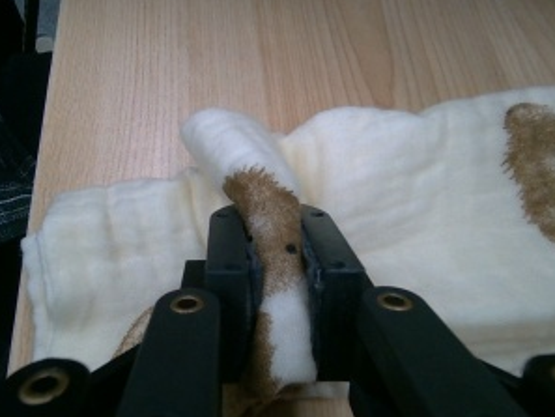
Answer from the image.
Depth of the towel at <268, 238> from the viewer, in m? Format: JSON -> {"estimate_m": 0.083}
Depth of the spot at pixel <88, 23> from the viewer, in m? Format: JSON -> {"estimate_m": 0.159}
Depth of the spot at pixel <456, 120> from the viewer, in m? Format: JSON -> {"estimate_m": 0.131}
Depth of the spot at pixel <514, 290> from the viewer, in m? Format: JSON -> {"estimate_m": 0.112}
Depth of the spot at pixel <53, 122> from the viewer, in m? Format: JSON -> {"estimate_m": 0.139}
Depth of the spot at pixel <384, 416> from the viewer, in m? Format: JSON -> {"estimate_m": 0.066}
